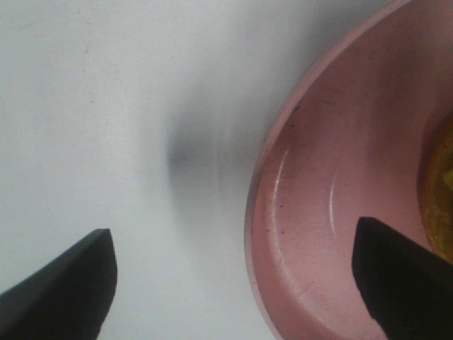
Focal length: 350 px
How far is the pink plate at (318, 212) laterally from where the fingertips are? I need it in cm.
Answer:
Close to 4.5 cm to the right.
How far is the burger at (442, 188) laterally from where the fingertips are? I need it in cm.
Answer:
Close to 9.7 cm to the right.
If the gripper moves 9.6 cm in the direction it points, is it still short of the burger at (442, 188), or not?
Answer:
No
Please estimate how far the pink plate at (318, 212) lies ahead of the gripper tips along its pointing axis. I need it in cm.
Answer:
Roughly 4.8 cm ahead of the tips.
